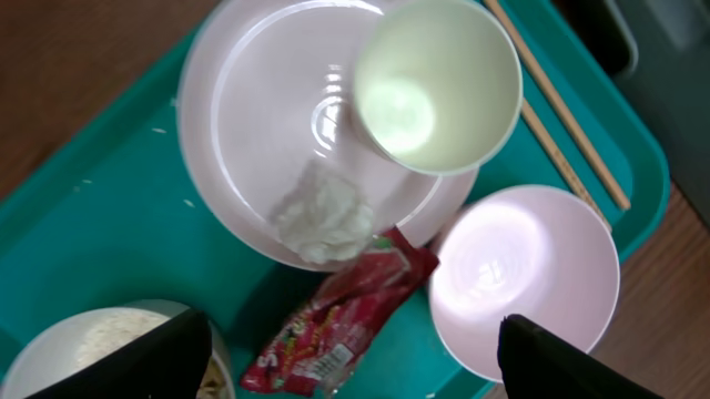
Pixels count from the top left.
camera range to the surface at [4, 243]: 0.220 m
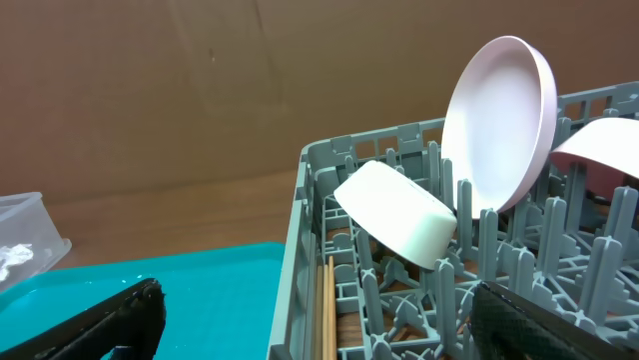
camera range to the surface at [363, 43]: 0.543 m
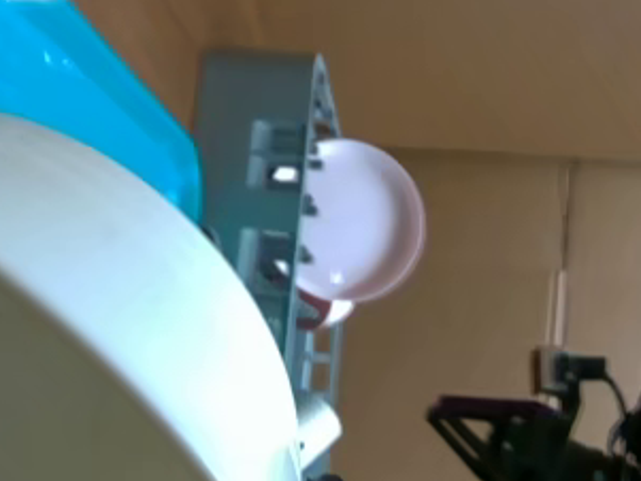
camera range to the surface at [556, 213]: 1.163 m
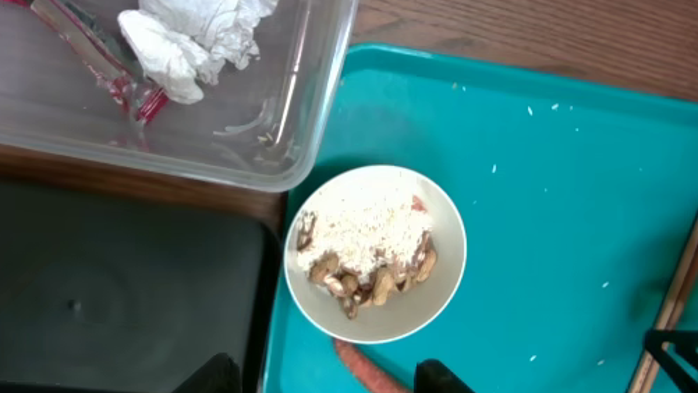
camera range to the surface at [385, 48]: 0.300 m
